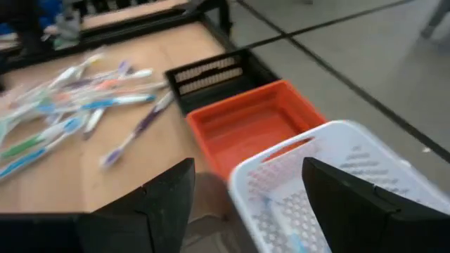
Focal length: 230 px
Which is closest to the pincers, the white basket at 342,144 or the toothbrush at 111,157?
the white basket
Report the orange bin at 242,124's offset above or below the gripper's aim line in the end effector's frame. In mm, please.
59 mm down
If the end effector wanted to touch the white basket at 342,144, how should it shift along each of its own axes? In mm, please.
114 mm right, then 46 mm down, then 126 mm forward
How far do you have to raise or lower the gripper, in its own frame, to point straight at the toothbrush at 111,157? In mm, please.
93 mm down
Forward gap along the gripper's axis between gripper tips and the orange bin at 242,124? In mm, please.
225 mm
